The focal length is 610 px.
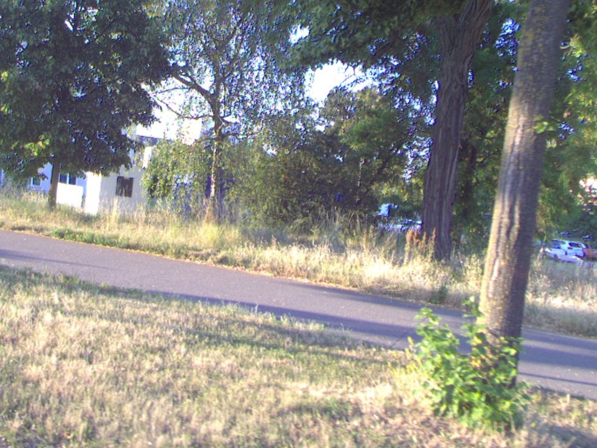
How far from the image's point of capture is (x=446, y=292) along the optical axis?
10.8 m

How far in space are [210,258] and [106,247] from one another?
7.57 feet

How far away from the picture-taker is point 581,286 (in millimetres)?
14394

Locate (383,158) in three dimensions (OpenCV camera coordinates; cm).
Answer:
(301, -235, 2330)

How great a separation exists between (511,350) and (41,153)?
12.6 metres

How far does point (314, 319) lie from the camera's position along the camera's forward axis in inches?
322

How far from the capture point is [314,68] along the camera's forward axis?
22.8ft

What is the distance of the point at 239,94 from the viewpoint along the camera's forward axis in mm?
18136

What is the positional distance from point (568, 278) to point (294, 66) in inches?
461

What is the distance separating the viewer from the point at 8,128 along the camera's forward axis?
47.6 feet

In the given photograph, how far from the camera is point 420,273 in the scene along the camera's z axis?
12.5 metres

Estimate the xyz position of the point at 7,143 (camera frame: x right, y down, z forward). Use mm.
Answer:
(-8435, -2227, 16701)

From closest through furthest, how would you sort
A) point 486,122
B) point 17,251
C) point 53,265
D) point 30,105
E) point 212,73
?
point 53,265
point 17,251
point 30,105
point 212,73
point 486,122

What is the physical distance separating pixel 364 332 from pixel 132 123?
1070 centimetres

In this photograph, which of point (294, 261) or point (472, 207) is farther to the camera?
point (472, 207)

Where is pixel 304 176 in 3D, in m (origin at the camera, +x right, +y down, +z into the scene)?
(0.18, -1.71, 23.38)

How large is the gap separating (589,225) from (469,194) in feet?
133

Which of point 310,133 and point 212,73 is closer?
point 212,73

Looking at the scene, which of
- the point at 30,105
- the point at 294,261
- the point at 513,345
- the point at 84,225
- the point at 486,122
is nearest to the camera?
the point at 513,345

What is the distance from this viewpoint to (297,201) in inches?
901

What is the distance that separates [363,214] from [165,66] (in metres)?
10.4

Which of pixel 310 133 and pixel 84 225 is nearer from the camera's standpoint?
pixel 84 225

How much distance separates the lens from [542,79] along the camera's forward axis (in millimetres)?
4503
